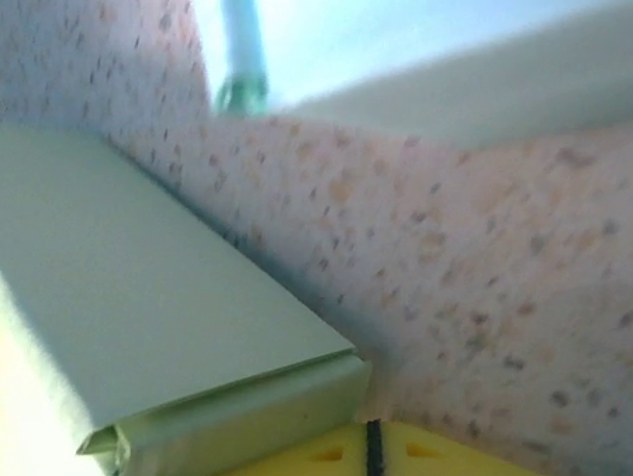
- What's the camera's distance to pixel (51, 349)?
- 7.2 cm
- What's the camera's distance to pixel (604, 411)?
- 7.1 cm
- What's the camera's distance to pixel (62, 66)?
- 15.6 cm
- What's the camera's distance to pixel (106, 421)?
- 6.4 cm
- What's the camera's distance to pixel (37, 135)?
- 13.6 cm
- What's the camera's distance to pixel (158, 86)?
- 12.7 cm
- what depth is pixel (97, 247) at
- 9.7 cm
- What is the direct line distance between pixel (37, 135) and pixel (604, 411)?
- 13.2 cm
